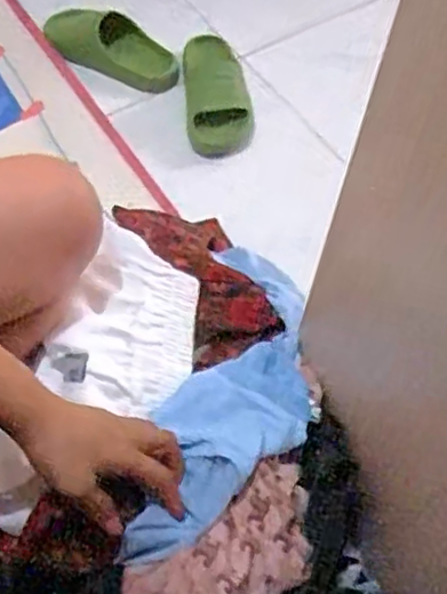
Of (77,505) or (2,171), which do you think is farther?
(2,171)

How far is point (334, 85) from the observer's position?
1180 mm

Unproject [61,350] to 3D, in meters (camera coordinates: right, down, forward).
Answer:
(-0.148, 0.048, 0.623)

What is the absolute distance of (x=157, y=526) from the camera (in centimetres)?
54.9

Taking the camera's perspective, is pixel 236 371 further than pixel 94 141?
No

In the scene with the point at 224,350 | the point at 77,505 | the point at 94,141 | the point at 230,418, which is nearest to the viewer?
the point at 77,505

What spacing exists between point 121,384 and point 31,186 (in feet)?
0.63

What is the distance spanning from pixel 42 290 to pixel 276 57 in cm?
75.1

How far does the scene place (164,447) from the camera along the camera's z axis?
55.0 centimetres

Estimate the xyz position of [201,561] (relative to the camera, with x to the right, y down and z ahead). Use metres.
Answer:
(-0.016, 0.201, 0.521)

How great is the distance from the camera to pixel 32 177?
604mm

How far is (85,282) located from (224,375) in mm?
166

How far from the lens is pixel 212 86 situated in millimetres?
1148

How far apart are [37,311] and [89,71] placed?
2.285 ft

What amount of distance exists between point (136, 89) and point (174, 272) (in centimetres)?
58.5

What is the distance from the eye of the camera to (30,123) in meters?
1.11

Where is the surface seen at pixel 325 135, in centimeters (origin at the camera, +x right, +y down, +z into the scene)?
(16.2, -26.0, 117.2)

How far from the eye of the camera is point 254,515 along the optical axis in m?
0.55

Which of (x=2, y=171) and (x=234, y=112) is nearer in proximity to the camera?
(x=2, y=171)

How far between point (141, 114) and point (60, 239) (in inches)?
25.35

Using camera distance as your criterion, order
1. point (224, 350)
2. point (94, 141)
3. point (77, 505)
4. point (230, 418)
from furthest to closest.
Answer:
point (94, 141) > point (224, 350) > point (230, 418) > point (77, 505)

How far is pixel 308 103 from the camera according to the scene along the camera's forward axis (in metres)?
1.18

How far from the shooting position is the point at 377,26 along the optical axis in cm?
119.2
